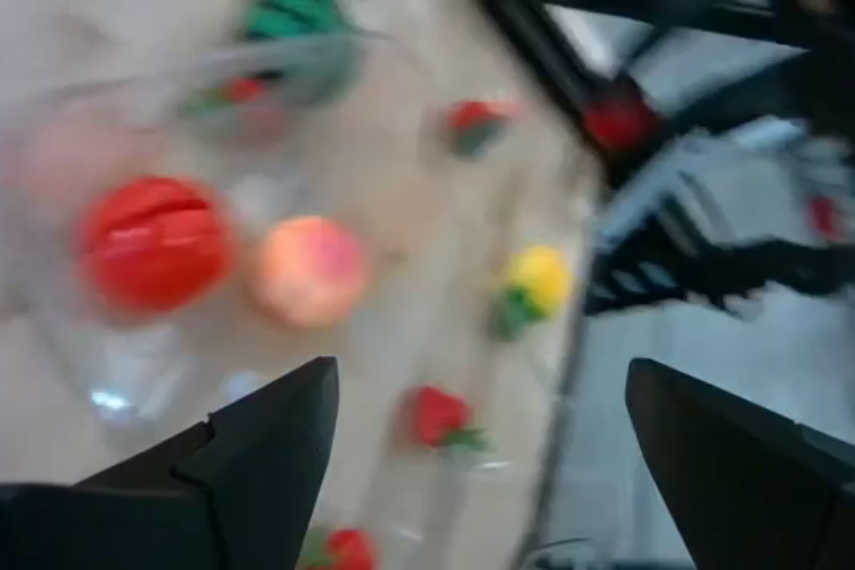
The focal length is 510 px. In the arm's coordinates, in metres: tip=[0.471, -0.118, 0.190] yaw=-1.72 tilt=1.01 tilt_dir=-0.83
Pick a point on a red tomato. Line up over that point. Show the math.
Red tomato: at (154, 239)
Spot straight below the gripper: (184, 436)
Gap right in the picture ~ -0.041 m
Gap up in the picture ~ 0.063 m
Picture right, in the arm's axes = (cos(yaw), sin(yaw)) = (cos(-1.72), sin(-1.72)) = (-0.149, -0.989)
Picture up, in the arm's axes = (-sin(yaw), cos(yaw)) = (0.989, -0.149)
Move = gap right * picture right + gap up * picture up = -0.041 * (-0.149, -0.989) + 0.063 * (0.989, -0.149) = (0.068, 0.031) m
Target = tip + move = (0.471, -0.118) + (0.068, 0.031) = (0.539, -0.087) m
Length of the move = sqrt(0.068**2 + 0.031**2) = 0.075 m
Lined up before the move (within 0.02 m)? 0.075 >= 0.02, so no
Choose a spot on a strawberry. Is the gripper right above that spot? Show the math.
Strawberry: at (442, 420)
Spot straight below the gripper: (184, 436)
Gap right in the picture ~ 0.129 m
Gap up in the picture ~ 0.015 m
Picture right, in the arm's axes = (cos(yaw), sin(yaw)) = (cos(-1.72), sin(-1.72)) = (-0.149, -0.989)
Picture up, in the arm's axes = (-sin(yaw), cos(yaw)) = (0.989, -0.149)
Move = gap right * picture right + gap up * picture up = 0.129 * (-0.149, -0.989) + 0.015 * (0.989, -0.149) = (-0.004, -0.130) m
Target = tip + move = (0.471, -0.118) + (-0.004, -0.130) = (0.467, -0.248) m
Length of the move = sqrt((-0.004)**2 + (-0.130)**2) = 0.130 m
Lined up (within 0.02 m)? 0.130 >= 0.02, so no
